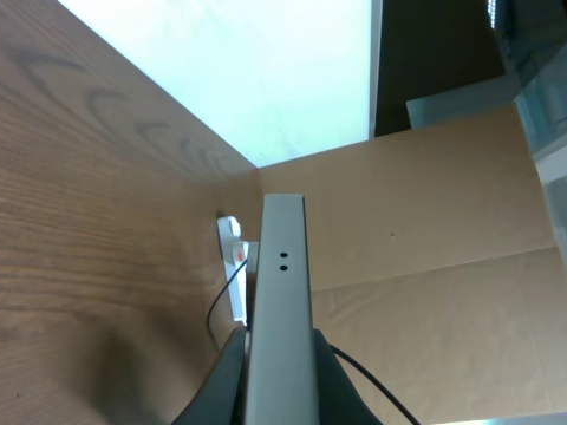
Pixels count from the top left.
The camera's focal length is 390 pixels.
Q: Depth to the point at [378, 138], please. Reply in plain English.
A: 1.123 metres.
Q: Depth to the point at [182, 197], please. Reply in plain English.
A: 0.643 metres.
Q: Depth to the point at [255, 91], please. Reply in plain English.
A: 0.735 metres.
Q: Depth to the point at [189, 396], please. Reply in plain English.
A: 0.528 metres.
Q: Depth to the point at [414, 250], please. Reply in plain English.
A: 1.064 metres.
